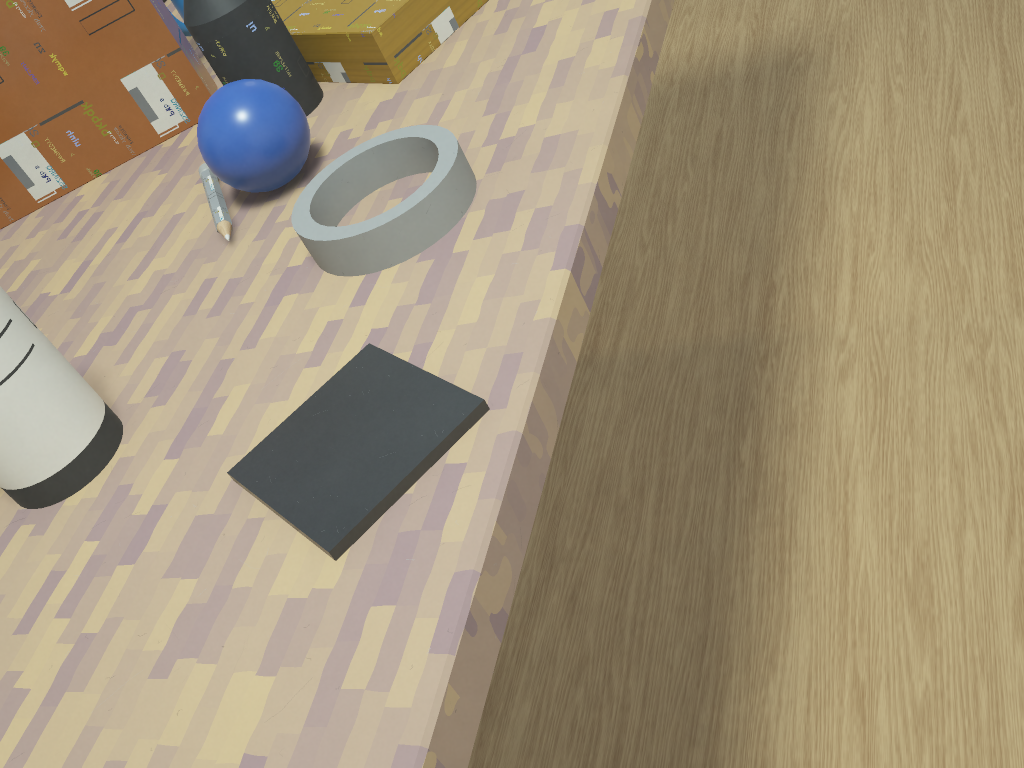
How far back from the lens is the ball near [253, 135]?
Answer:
62.8 cm
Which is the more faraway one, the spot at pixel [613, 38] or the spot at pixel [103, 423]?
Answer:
the spot at pixel [613, 38]
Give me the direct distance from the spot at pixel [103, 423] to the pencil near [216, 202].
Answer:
19.4 cm
